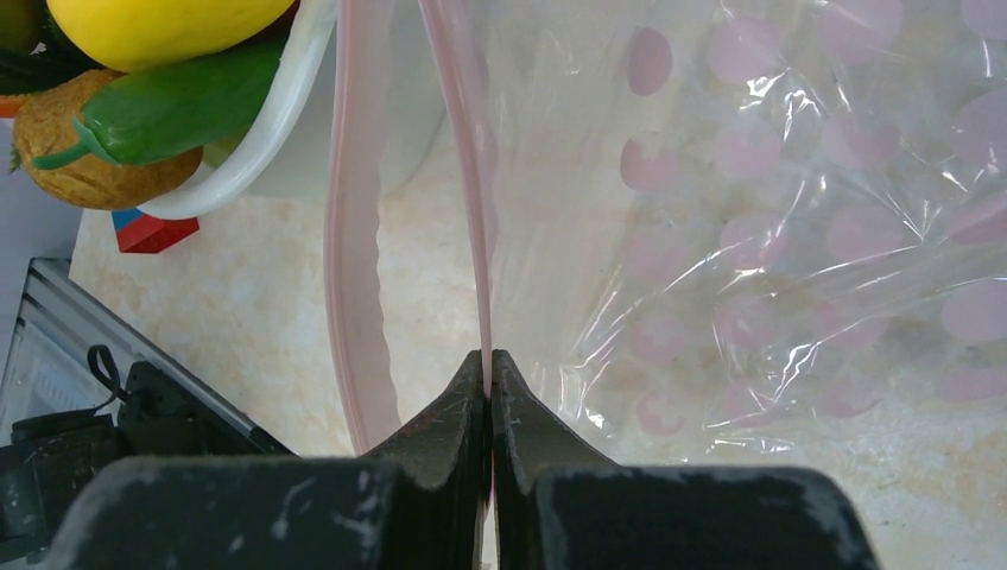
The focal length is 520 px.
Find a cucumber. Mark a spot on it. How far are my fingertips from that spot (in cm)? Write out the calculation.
Where the fingertips would meet: pixel (490, 359), depth ~ 14.9 cm
Cucumber: pixel (172, 107), depth ~ 18.4 cm
Forward = object depth - fingertip depth = 18.4 - 14.9 = 3.5 cm
Right of the fingertips ~ -11.6 cm
Down from the fingertips ~ -8.6 cm
Straight-line distance = sqrt(forward**2 + right**2 + down**2) = sqrt(3.5**2 + (-11.6)**2 + (-8.6)**2) = 14.9 cm
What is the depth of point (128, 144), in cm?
17.7
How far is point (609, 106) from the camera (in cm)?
29.6
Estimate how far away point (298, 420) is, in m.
0.40
